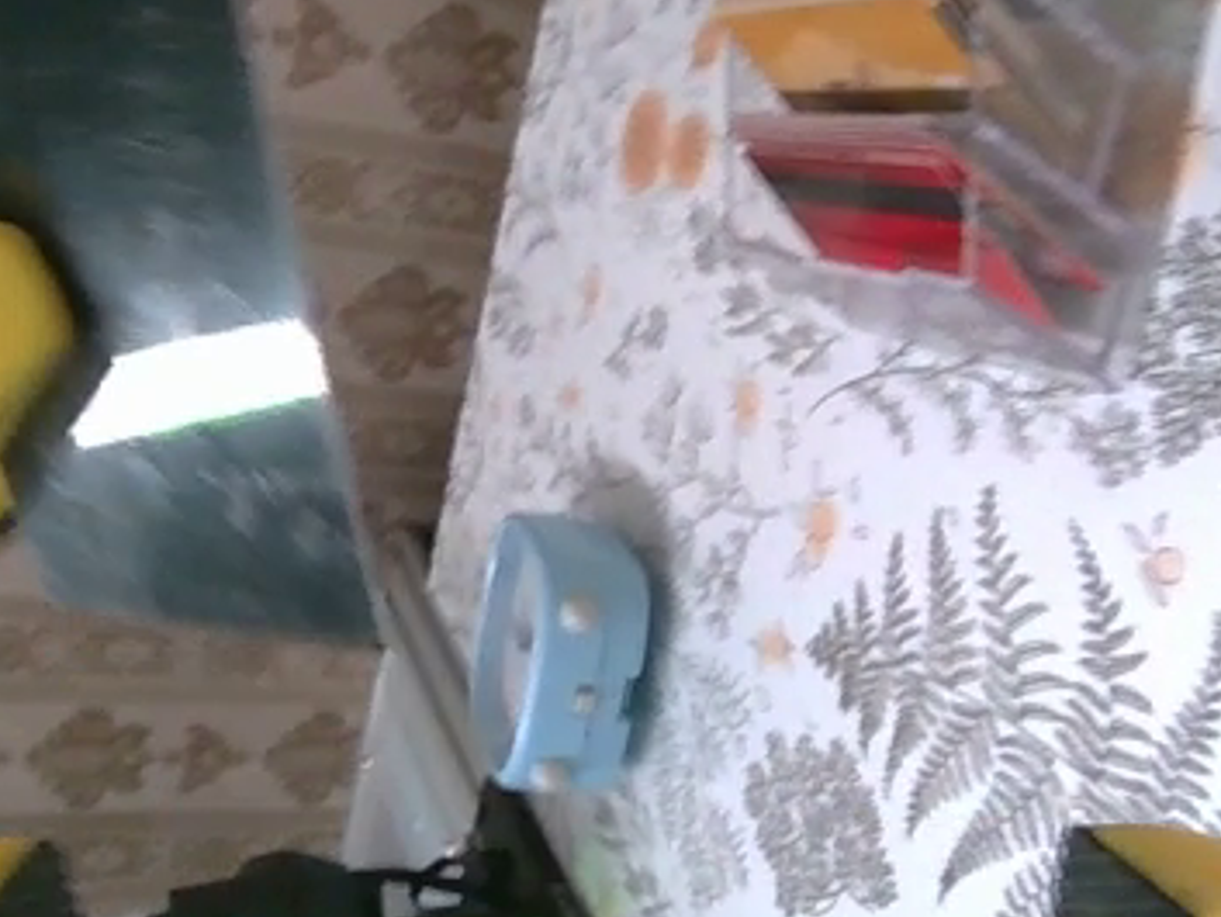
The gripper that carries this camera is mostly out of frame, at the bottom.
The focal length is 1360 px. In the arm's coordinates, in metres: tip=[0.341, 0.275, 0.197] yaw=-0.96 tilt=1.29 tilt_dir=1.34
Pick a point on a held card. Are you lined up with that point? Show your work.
Held card: at (112, 205)
Where the gripper would land, going straight down: right of the picture
Gap right in the picture ≈ -0.047 m
Gap up in the picture ≈ 0.071 m
Picture right, in the arm's axes = (cos(yaw), sin(yaw)) = (cos(-0.96), sin(-0.96)) = (0.574, -0.819)
Picture up, in the arm's axes = (-sin(yaw), cos(yaw)) = (0.819, 0.574)
Move = gap right × picture right + gap up × picture up = -0.047 × (0.574, -0.819) + 0.071 × (0.819, 0.574) = (0.031, 0.079) m
Goal = tip + move = (0.341, 0.275) + (0.031, 0.079) = (0.372, 0.354) m
Distance to move = √(0.031² + 0.079²) = 0.085 m
Lined up (within 0.02 m)? 0.085 ≥ 0.02, so no
